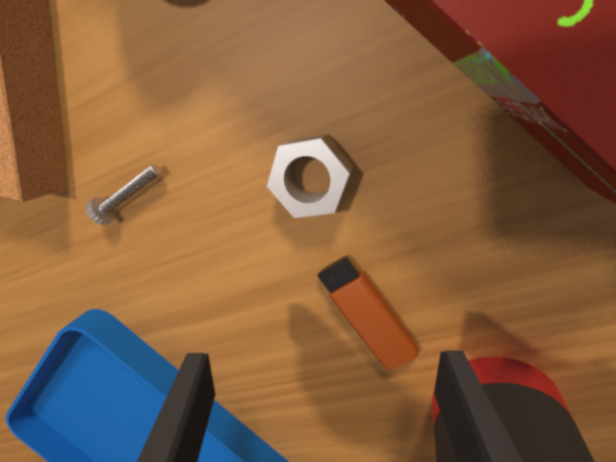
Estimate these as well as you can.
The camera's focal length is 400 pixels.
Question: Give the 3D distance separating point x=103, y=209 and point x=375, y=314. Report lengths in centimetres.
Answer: Approximately 12.0 cm

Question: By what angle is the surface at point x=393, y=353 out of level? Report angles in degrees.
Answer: Approximately 1°

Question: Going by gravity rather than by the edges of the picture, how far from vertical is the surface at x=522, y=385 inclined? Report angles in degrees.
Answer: Approximately 1°

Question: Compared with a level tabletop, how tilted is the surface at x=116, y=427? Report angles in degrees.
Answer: Approximately 0°

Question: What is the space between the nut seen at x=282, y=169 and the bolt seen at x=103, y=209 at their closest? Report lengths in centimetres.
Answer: Approximately 4.7 cm

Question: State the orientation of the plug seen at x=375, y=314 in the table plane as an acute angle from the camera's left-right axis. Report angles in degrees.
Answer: Approximately 52°

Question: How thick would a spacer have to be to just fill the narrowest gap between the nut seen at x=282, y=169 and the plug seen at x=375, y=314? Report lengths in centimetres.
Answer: Approximately 2.0 cm

